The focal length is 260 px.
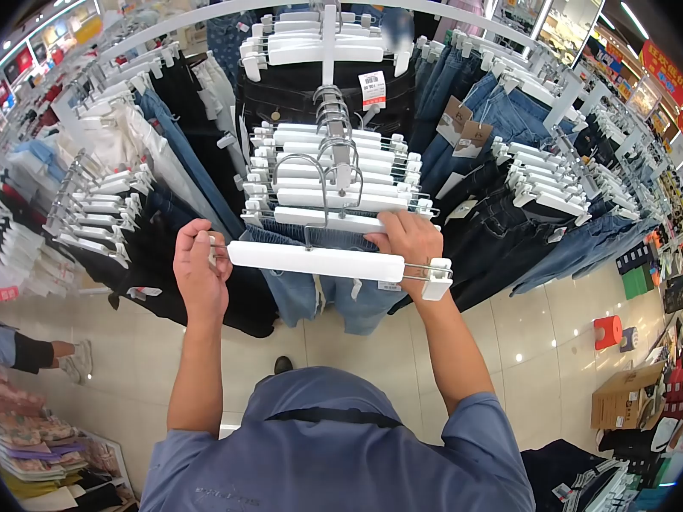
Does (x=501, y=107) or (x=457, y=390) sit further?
(x=501, y=107)

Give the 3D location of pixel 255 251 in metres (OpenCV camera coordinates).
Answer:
(-0.096, -0.005, 0.283)

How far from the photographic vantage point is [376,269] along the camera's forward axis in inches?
10.72

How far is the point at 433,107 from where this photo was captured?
2.393 feet

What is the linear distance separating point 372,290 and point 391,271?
0.302 meters

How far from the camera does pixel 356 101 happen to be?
44.0 centimetres

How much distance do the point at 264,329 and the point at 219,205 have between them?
29.91 inches

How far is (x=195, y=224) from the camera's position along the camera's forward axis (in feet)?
0.943

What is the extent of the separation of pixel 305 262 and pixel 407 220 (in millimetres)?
155

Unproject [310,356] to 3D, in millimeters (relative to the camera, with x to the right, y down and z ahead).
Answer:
(-171, 554, 1362)

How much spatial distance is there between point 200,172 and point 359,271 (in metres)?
0.581

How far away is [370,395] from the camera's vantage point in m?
0.418

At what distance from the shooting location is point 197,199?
2.022 ft

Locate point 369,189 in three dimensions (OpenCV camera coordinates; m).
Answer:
(0.045, -0.104, 0.399)

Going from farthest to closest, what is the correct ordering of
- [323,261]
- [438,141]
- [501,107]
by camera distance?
[438,141]
[501,107]
[323,261]

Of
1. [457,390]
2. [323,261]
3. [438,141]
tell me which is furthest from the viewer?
[438,141]

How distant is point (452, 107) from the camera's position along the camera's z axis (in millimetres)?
557

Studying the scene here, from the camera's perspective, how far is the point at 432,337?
0.352 m

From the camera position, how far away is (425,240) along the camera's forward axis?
327 millimetres

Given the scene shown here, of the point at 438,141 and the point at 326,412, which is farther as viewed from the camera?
the point at 438,141

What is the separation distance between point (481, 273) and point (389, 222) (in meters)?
0.676

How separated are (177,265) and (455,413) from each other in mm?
442

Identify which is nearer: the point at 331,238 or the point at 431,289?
the point at 431,289
